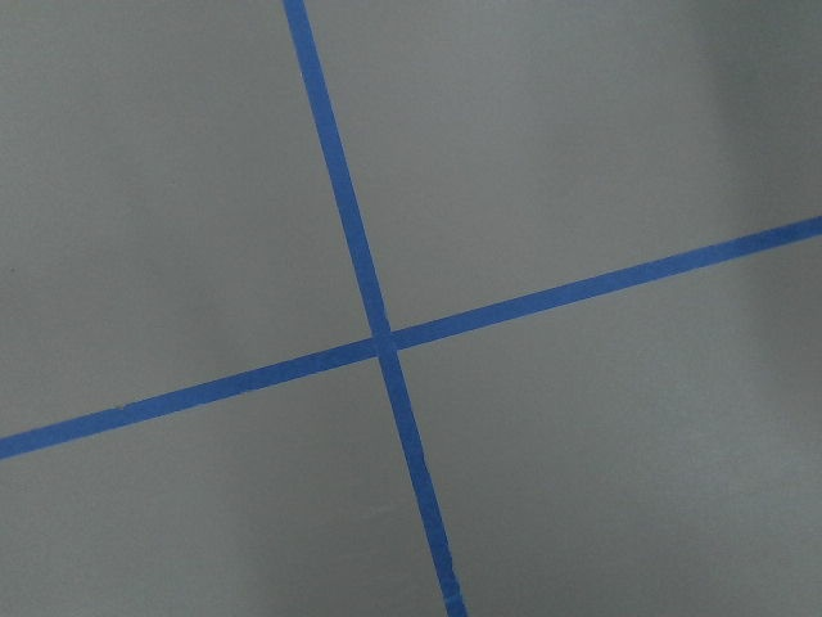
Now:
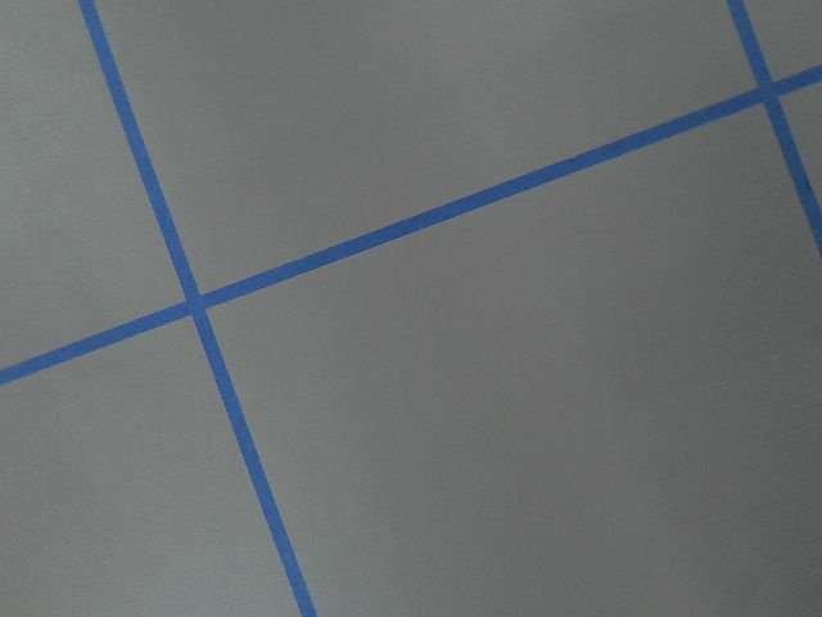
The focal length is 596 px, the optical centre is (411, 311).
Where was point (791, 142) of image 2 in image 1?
[415, 403]
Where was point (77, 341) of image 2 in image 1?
out of view
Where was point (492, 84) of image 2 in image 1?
[28, 294]
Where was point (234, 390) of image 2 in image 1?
out of view
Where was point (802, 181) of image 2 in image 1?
[423, 454]
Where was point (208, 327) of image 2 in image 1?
out of view
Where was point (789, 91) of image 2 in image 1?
[417, 341]
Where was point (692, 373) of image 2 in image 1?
out of view
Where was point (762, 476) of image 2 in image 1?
out of view
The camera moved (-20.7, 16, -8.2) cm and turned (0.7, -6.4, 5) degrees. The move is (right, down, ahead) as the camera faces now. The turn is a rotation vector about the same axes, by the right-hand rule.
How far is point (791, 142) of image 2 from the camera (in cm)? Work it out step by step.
In image 1: (415, 403)
Lens distortion: small
Without the rotation = (415, 403) rotated by (-0.7, 6.4, -5) degrees = (490, 408)
Parallax in x = 490 − 791 = -301 px
Pixels from centre = 490 − 411 = 79 px
Depth = (focal length × move right − pixels from centre × move ahead) / parallax = (596 × (-20.7) − 79 × (-8.2)) / (-301) = (-12337.2 − (-647.8)) / (-301) = -11689.4 / (-301) = 38.8 cm
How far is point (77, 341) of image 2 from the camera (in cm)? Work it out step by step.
In image 1: out of view, so can't triangulate
Estimated depth ≈ 40.6 cm
